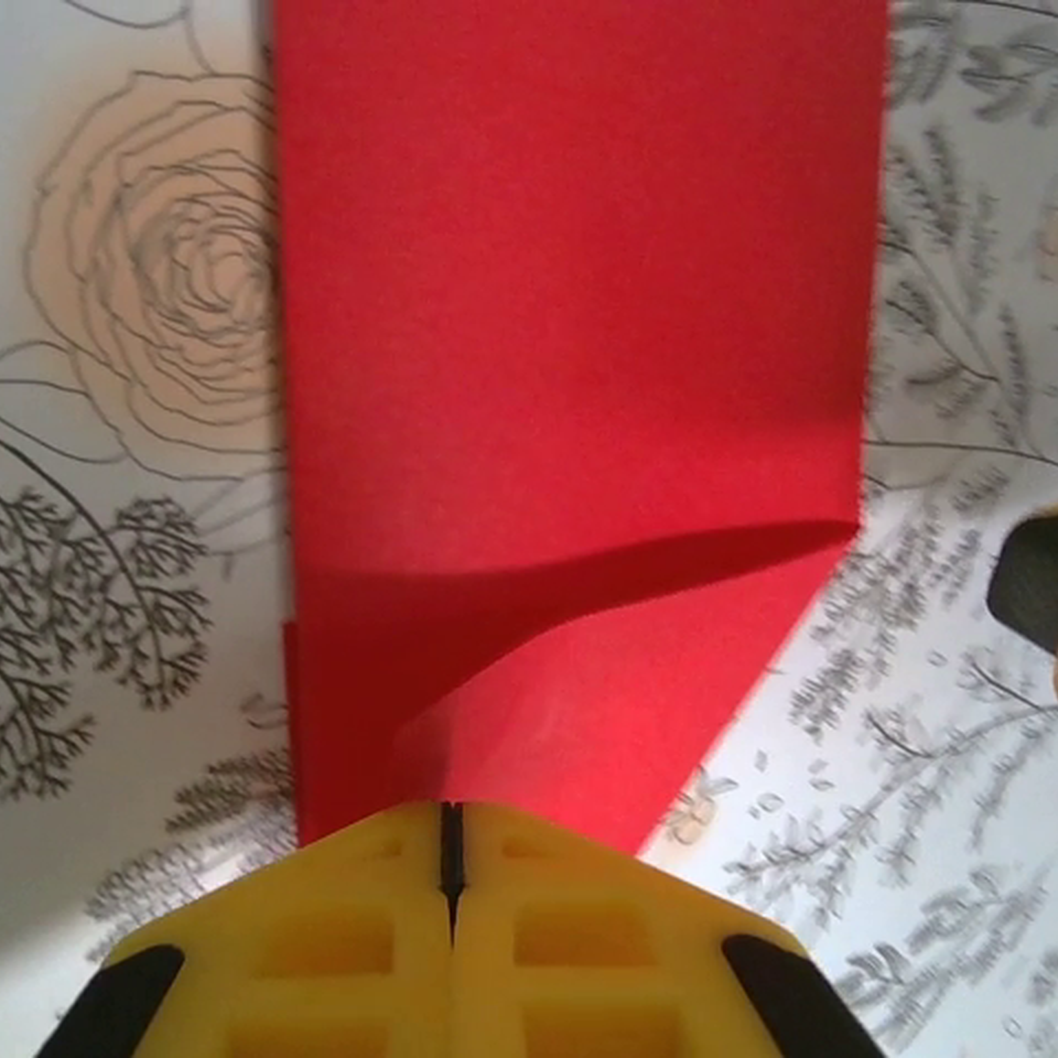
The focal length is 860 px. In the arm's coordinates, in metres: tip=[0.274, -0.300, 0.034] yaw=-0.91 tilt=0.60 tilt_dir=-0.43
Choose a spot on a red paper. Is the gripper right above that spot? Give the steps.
Red paper: pixel (576, 225)
Going straight down, the gripper lands at: (384, 786)
Error right in the image ≈ 0.029 m
Error up in the image ≈ 0.069 m
Image right, in the arm's axes = (cos(yaw), sin(yaw)) = (cos(-0.91), sin(-0.91)) = (0.614, -0.790)
Image up, in the arm's axes = (-sin(yaw), cos(yaw)) = (0.790, 0.614)
Move = error right × image right + error up × image up = 0.029 × (0.614, -0.790) + 0.069 × (0.790, 0.614) = (0.072, 0.019) m
Goal = tip + move = (0.274, -0.300) + (0.072, 0.019) = (0.346, -0.281) m
Length of the move = √(0.072² + 0.019²) = 0.074 m
Lined up (within 0.02 m)? 0.074 ≥ 0.02, so no
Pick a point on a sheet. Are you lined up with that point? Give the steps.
Sheet: pixel (3, 534)
Going straight down, the gripper lands at: (384, 786)
Error right in the image ≈ -0.039 m
Error up in the image ≈ 0.036 m
Image right, in the arm's axes = (cos(yaw), sin(yaw)) = (cos(-0.91), sin(-0.91)) = (0.614, -0.790)
Image up, in the arm's axes = (-sin(yaw), cos(yaw)) = (0.790, 0.614)
Move = error right × image right + error up × image up = -0.039 × (0.614, -0.790) + 0.036 × (0.790, 0.614) = (0.004, 0.053) m
Goal = tip + move = (0.274, -0.300) + (0.004, 0.053) = (0.278, -0.247) m
Length of the move = √(0.004² + 0.053²) = 0.053 m
Lined up (within 0.02 m)? 0.053 ≥ 0.02, so no
